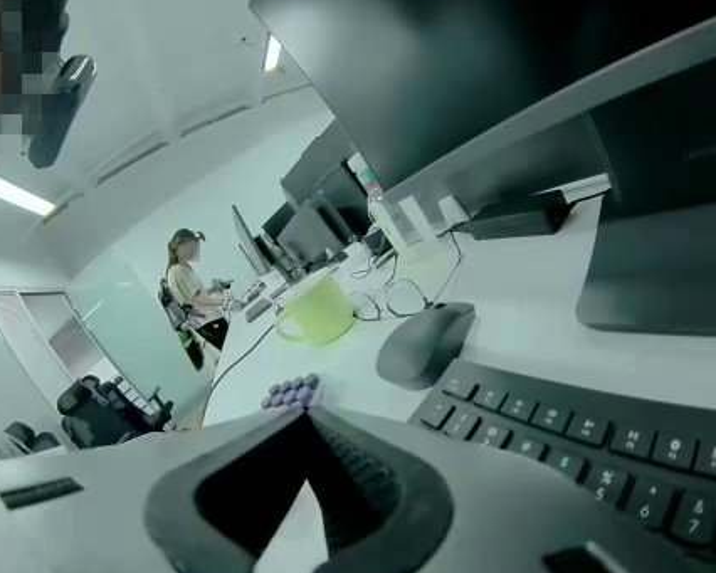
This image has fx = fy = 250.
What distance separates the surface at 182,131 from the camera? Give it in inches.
112.9 in.
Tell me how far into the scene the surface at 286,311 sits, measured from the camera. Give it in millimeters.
360 mm.
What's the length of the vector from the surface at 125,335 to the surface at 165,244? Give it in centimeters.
134.8 cm.
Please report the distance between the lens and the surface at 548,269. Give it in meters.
0.210 m.
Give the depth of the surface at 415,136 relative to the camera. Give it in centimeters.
20.0 cm.
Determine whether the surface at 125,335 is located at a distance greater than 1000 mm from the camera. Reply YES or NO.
YES.
